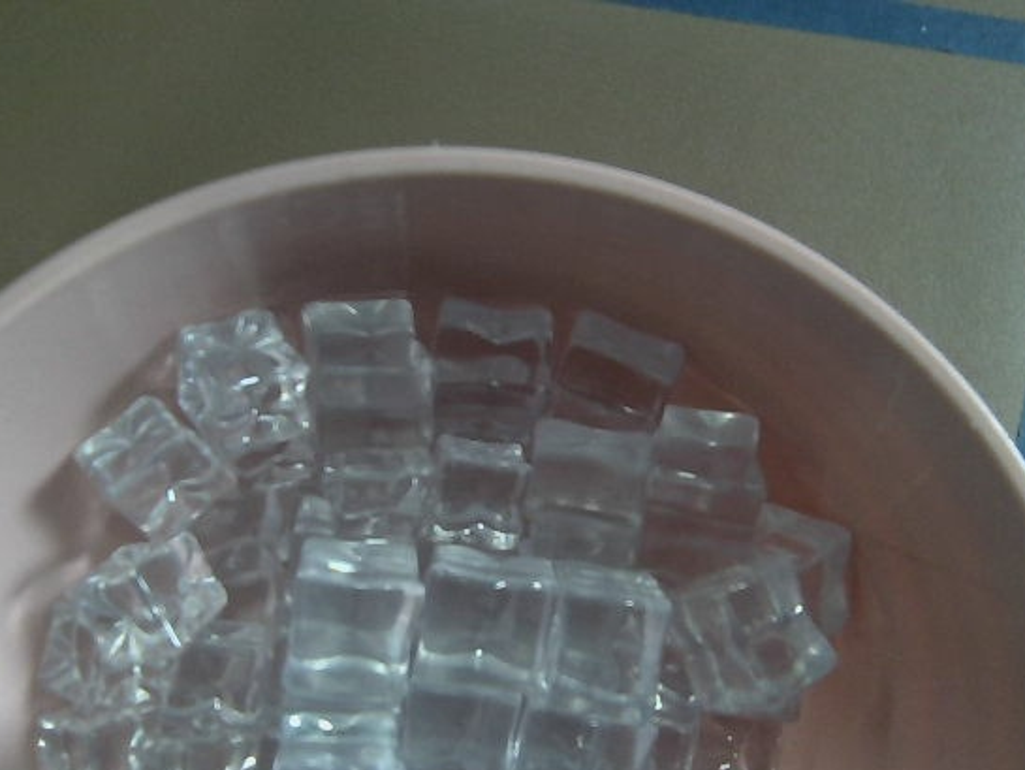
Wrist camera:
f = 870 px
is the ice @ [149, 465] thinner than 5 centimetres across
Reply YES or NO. YES.
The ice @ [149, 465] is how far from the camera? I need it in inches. I'd say 6.4 inches.
